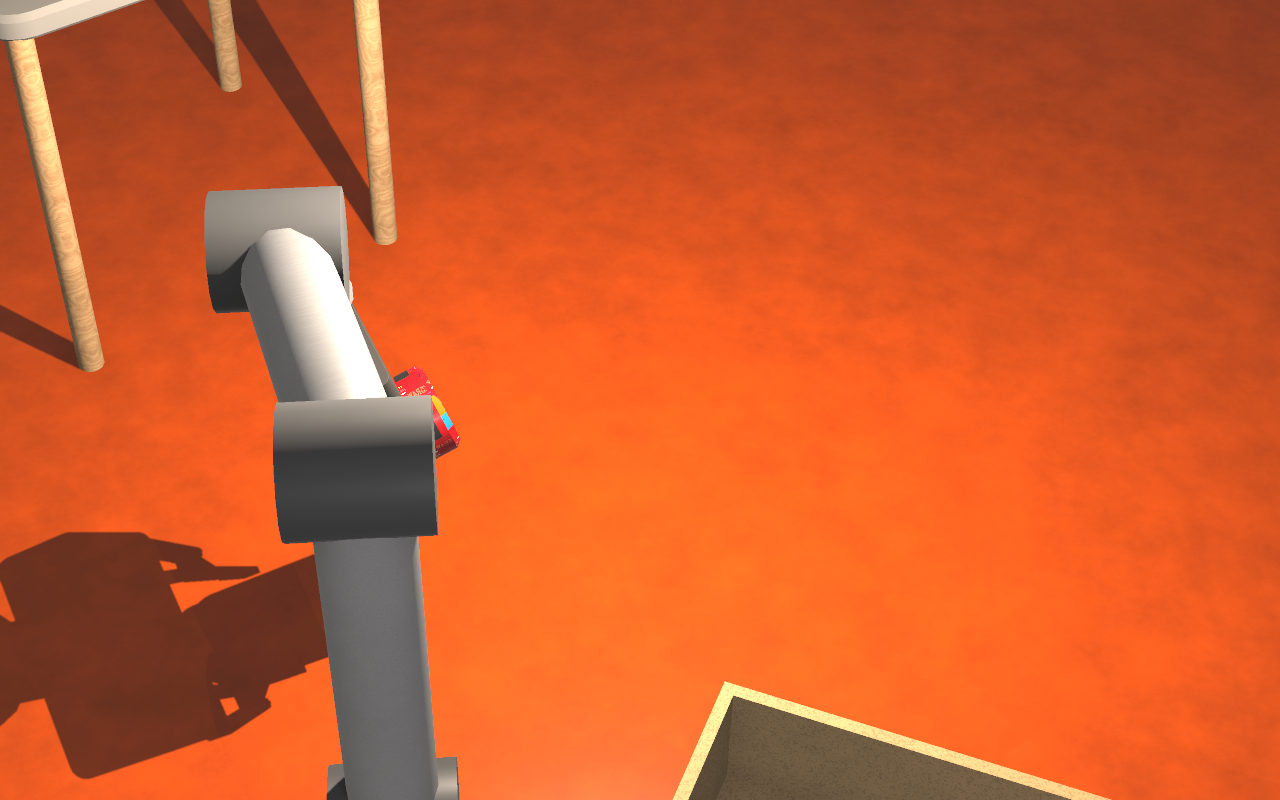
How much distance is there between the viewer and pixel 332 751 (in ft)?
6.250

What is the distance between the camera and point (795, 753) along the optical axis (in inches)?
72.17

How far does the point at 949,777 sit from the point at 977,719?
0.179 metres

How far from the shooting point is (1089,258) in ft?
8.018

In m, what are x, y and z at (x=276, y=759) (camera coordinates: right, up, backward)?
(-0.335, -0.331, -1.897)

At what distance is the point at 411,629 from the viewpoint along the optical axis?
4.859 ft

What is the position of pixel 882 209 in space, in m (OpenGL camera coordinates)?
(0.295, 0.232, -2.504)

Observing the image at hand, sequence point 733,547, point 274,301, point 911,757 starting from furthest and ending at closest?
point 733,547 > point 911,757 > point 274,301

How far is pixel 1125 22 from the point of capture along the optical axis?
2.811 m

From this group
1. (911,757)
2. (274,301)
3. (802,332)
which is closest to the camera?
(274,301)

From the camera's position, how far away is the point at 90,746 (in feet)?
6.246

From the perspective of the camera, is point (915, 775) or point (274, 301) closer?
point (274, 301)

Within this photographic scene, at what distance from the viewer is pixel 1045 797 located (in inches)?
68.83

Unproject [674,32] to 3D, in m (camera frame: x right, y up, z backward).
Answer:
(0.046, 0.495, -2.771)

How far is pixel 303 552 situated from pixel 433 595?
146 mm

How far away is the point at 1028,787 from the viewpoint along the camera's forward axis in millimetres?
1748

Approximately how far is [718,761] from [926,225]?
88.8 centimetres

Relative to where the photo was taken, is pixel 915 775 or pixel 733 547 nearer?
pixel 915 775

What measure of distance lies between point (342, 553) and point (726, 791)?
60.8 centimetres

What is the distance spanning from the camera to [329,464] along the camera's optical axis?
1346 mm

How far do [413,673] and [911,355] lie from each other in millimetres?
962

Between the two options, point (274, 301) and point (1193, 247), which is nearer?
point (274, 301)

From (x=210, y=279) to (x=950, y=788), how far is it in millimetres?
765
